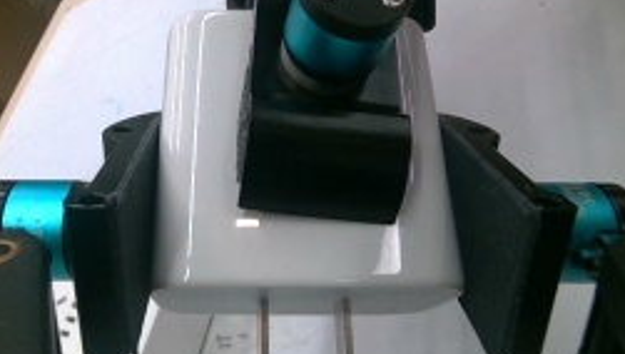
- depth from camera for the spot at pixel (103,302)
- 0.073 m.
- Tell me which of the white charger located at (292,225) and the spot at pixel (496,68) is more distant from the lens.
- The spot at pixel (496,68).
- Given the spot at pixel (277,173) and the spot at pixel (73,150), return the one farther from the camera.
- The spot at pixel (73,150).
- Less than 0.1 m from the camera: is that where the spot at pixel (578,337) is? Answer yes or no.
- No.
